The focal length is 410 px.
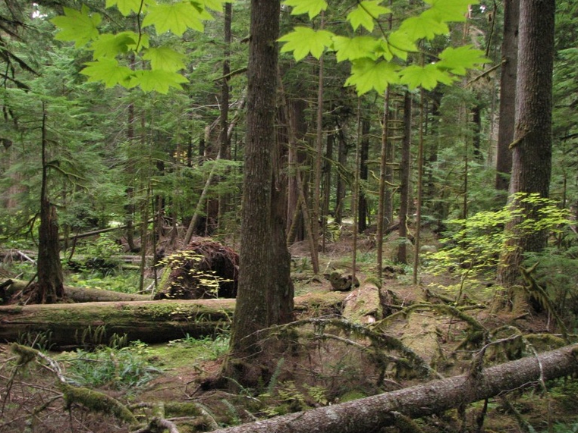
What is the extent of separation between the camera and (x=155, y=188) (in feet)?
41.1

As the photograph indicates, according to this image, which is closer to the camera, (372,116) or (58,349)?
(58,349)

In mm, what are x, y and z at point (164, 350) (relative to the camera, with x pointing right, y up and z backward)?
(-2089, -2260, -6910)

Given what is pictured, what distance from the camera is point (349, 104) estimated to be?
16.4 metres

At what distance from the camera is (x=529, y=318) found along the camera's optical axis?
250 inches

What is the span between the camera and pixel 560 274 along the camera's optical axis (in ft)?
18.9

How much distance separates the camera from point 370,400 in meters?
3.47

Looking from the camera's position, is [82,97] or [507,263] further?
[82,97]

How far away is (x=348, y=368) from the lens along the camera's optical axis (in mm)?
4377

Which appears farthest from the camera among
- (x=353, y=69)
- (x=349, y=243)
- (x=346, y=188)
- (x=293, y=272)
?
(x=346, y=188)

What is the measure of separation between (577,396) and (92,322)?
702 cm

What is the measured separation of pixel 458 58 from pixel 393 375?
3.54 metres

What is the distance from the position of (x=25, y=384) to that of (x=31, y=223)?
6776mm

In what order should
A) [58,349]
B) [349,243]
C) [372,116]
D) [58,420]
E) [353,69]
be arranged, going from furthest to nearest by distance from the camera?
[349,243], [372,116], [58,349], [58,420], [353,69]

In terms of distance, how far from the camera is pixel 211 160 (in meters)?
13.4

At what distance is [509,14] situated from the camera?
11.8 meters

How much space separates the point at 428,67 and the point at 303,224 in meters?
17.0

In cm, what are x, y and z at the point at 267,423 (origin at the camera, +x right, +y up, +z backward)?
(-16, -153, -304)

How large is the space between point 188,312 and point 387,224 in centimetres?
1574

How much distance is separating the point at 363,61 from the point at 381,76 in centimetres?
12

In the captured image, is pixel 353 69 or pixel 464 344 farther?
pixel 464 344

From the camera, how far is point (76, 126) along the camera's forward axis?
13.1 m

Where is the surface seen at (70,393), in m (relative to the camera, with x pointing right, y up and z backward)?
(-1.75, -1.42, -3.29)
